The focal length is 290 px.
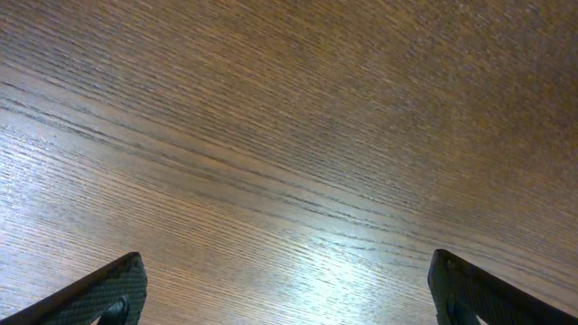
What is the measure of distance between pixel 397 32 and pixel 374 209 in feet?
0.294

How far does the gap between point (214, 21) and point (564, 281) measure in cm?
26.3

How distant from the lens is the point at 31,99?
12.9 centimetres

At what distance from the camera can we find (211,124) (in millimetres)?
138

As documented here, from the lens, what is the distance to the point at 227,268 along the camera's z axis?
0.563ft

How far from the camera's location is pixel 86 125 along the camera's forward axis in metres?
0.134

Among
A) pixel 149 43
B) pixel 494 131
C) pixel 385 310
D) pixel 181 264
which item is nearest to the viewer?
pixel 149 43

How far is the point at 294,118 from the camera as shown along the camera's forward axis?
5.48 inches

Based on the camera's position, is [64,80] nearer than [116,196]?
Yes

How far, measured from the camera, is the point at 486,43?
0.430 feet

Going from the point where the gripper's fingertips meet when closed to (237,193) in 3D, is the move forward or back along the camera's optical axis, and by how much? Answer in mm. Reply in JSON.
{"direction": "forward", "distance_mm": 58}

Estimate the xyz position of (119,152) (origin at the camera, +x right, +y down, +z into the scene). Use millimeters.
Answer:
(-82, -5, 140)

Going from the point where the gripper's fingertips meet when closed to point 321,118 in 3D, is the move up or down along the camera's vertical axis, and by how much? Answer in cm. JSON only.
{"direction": "up", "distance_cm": 5.5}

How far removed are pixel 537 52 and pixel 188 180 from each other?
0.177 meters

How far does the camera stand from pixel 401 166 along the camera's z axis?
0.153m

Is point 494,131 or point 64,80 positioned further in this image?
point 494,131

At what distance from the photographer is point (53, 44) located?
0.121 meters

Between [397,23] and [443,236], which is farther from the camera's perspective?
[443,236]

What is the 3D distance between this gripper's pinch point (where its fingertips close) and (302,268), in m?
0.085

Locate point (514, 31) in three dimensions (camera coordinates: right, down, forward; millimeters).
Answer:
(100, -59, 130)

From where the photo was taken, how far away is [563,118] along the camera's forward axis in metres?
0.147

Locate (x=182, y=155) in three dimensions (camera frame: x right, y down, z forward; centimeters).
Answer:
(-5.3, -0.4, 14.3)

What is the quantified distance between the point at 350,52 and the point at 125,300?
0.124 metres

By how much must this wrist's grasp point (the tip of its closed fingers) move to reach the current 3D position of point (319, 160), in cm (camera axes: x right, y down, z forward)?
(1.5, -3.5, 5.3)

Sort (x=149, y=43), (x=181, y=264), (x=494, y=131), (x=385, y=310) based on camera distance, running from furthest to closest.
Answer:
(x=385, y=310) → (x=181, y=264) → (x=494, y=131) → (x=149, y=43)

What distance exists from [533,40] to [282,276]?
0.175 metres

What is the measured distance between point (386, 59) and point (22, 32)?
0.502 feet
